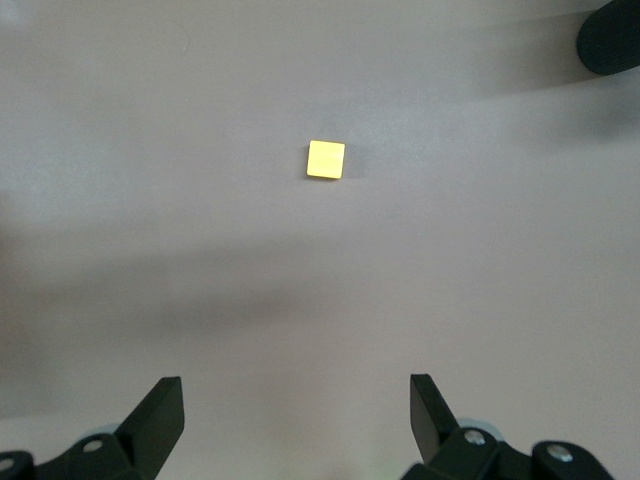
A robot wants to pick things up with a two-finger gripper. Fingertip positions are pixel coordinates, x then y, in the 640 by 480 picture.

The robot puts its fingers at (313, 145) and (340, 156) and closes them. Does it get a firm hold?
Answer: No

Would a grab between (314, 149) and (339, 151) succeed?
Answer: No

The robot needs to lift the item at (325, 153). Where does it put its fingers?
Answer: [[302, 158], [348, 163]]

